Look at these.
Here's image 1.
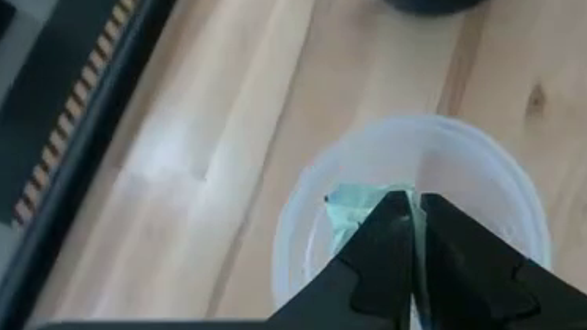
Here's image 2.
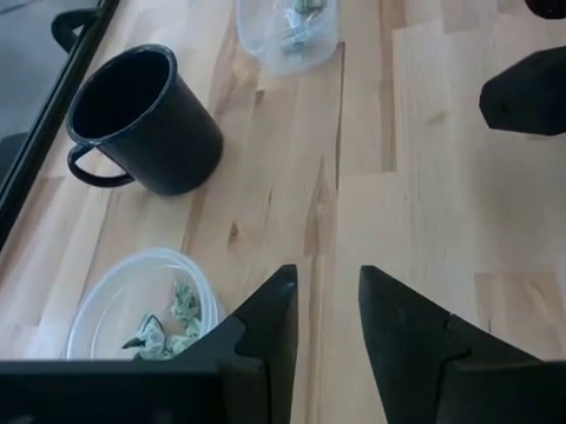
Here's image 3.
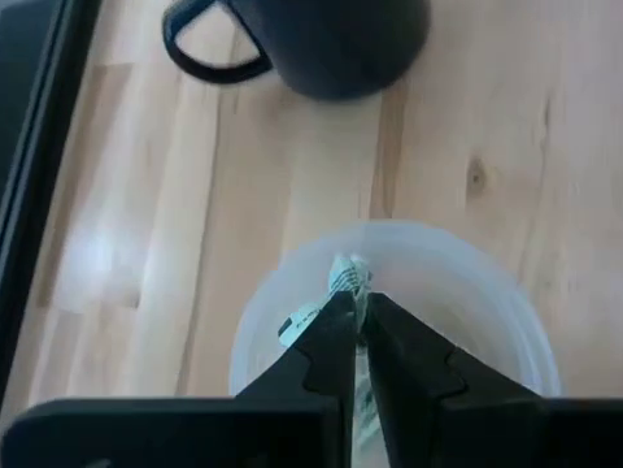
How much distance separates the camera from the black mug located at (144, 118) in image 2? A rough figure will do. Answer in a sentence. The distance between the camera and the black mug located at (144, 118) in image 2 comes out to 27 centimeters.
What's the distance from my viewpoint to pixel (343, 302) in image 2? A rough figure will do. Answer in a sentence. The distance between the lens and pixel (343, 302) in image 2 is 25 centimeters.
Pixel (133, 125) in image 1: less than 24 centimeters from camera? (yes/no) No
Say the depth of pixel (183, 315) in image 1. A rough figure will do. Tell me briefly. Pixel (183, 315) in image 1 is at a depth of 30 centimeters.
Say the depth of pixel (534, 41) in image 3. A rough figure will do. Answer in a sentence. From the lens, pixel (534, 41) in image 3 is about 19 centimeters away.
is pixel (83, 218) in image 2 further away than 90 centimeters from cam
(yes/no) No
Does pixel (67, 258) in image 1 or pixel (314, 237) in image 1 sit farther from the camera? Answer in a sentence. Comparing pixel (67, 258) in image 1 with pixel (314, 237) in image 1, the object at greater depth is pixel (67, 258) in image 1.
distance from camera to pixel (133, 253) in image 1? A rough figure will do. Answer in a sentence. Looking through the camera, pixel (133, 253) in image 1 is about 33 centimeters away.
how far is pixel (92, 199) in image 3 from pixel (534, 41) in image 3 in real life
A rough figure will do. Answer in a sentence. Going straight from pixel (534, 41) in image 3 to pixel (92, 199) in image 3 covers 27 centimeters.
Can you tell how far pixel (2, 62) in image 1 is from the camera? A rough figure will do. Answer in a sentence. Judging by eye, pixel (2, 62) in image 1 is 218 centimeters from the camera.
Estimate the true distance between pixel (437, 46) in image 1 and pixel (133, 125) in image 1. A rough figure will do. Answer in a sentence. Taking depth into account, pixel (437, 46) in image 1 and pixel (133, 125) in image 1 are 22 centimeters apart.
